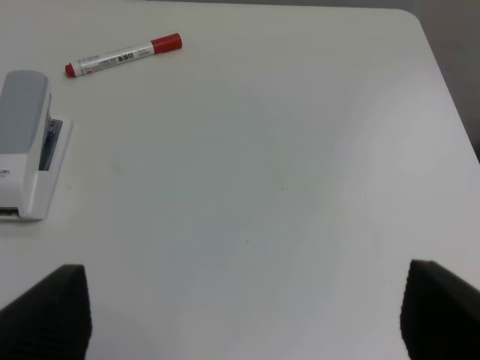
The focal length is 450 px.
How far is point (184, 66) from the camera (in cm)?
57.2
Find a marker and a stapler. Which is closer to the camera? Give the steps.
Marker: at (124, 55), depth ≈ 56.0 cm
Stapler: at (26, 142), depth ≈ 38.9 cm
Compare the depths: 38.9 < 56.0
Answer: stapler
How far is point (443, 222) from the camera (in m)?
0.44
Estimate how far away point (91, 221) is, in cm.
43.1
